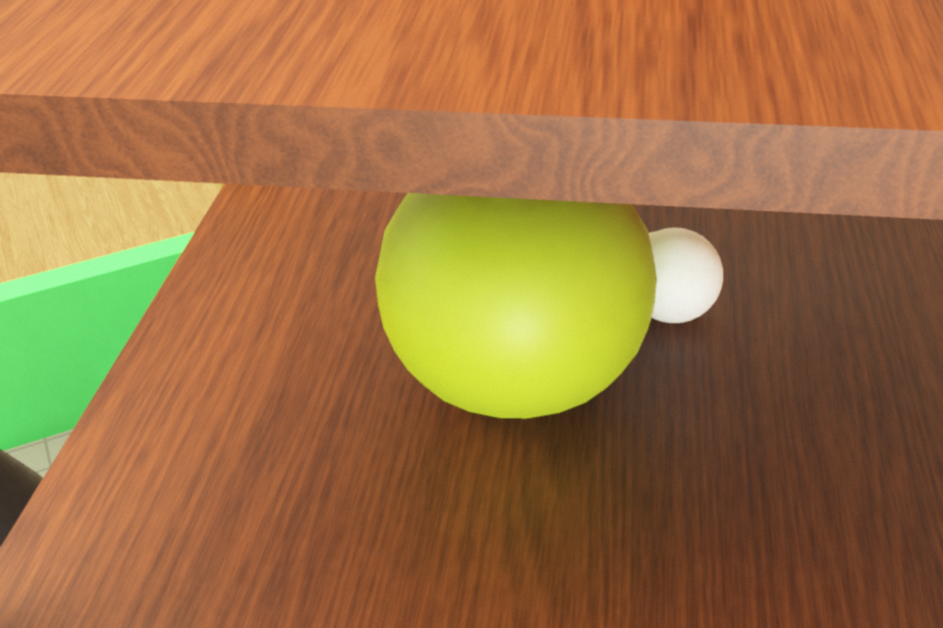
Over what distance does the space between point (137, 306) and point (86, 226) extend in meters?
1.82

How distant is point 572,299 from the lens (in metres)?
0.26

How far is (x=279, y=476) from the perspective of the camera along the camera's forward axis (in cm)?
28.6

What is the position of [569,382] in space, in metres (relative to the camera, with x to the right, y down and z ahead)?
(0.024, 0.017, 0.267)

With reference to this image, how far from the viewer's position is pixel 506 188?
5.73 inches

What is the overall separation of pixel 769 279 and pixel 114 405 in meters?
0.21

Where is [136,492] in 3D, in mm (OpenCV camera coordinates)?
(-89, 47, 283)

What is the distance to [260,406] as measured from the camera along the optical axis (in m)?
0.31

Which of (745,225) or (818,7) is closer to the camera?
(818,7)

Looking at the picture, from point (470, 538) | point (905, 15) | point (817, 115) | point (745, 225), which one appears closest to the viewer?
point (817, 115)

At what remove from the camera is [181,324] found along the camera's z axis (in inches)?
13.32

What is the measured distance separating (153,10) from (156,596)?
0.15m

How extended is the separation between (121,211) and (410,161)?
7.994 feet

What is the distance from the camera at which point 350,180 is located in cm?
14.8

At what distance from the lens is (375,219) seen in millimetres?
382

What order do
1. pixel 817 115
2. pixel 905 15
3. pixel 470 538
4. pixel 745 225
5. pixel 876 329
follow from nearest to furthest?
pixel 817 115 → pixel 905 15 → pixel 470 538 → pixel 876 329 → pixel 745 225

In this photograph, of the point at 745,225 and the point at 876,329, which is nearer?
the point at 876,329

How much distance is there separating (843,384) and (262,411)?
0.546 feet

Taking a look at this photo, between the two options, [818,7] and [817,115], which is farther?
[818,7]

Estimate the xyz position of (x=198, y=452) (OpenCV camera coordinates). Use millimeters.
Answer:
(-75, 38, 294)

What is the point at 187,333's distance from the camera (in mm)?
335

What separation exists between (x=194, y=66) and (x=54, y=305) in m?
0.57

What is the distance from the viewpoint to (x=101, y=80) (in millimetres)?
150
